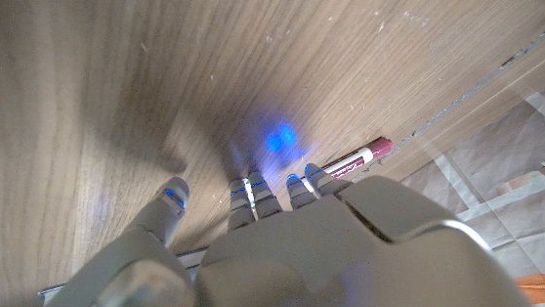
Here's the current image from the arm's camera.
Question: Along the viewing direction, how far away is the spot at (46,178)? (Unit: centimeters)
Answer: The camera is 12 cm from the spot at (46,178).

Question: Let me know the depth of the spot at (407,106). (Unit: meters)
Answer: The spot at (407,106) sits about 0.23 m away.

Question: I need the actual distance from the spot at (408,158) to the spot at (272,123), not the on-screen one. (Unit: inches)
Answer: Around 14 in, point to point.

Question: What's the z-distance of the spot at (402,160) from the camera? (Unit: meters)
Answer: Looks like 0.40 m.

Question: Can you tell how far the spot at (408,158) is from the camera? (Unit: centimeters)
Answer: Roughly 40 cm.

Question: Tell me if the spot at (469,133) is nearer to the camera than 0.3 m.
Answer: Nope

